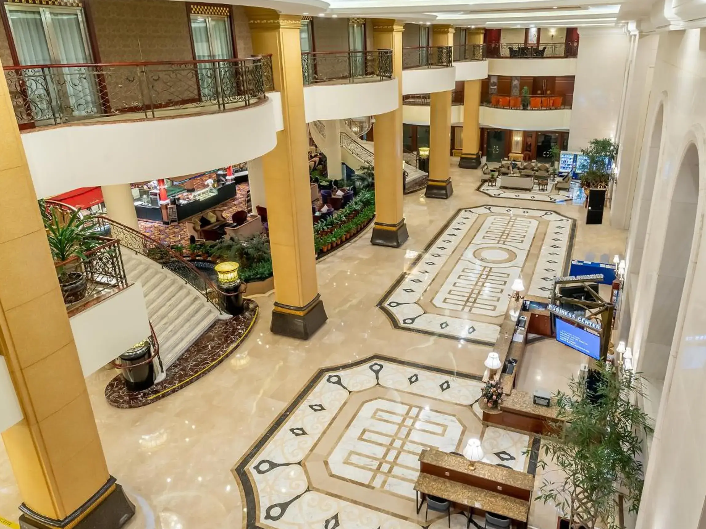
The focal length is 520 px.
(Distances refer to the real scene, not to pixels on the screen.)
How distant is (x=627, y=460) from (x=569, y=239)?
9.89 m

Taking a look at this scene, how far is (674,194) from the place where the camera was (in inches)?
199

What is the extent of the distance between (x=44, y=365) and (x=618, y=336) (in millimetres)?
8297

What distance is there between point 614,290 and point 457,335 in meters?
3.26

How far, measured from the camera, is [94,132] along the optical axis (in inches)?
218

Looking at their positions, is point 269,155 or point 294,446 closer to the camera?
point 294,446

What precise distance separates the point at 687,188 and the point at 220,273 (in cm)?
770

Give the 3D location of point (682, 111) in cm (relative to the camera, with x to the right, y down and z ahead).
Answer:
(330, -154, 527)

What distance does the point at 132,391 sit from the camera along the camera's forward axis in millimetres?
8368

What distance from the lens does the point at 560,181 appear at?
62.0 feet

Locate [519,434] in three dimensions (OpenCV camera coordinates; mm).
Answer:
(2268, 2304, 7384)

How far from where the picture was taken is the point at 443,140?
16605 millimetres

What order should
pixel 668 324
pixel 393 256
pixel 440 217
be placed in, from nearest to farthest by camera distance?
pixel 668 324 < pixel 393 256 < pixel 440 217

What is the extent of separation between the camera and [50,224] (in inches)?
226

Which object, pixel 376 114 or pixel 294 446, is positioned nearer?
pixel 294 446

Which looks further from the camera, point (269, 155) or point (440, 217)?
point (440, 217)

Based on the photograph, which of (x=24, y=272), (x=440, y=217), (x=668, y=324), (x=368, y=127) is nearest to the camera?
(x=24, y=272)

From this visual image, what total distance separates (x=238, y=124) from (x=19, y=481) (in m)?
4.65

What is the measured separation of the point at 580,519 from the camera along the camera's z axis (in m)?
5.24

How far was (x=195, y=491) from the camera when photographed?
6.54 meters

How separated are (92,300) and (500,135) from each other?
2292 centimetres

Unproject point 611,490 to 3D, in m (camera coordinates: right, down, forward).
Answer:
(2.30, 2.00, 4.87)

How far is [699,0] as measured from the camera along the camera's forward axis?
3077 millimetres
